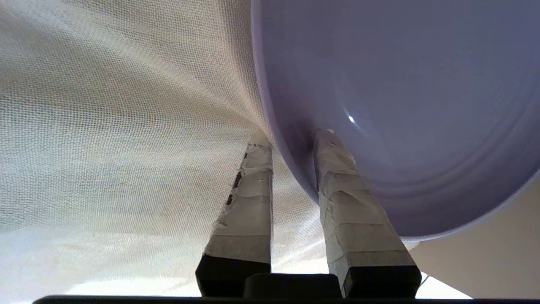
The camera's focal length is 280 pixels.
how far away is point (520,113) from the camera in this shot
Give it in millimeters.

That's 191 millimeters.

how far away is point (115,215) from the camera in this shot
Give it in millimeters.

That's 150 millimeters.

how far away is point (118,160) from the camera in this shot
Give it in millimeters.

That's 133 millimeters.

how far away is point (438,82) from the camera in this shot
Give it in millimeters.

That's 187 millimeters.

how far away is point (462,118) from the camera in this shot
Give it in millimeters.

That's 201 millimeters.

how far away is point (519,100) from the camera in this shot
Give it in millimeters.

That's 190 millimeters.

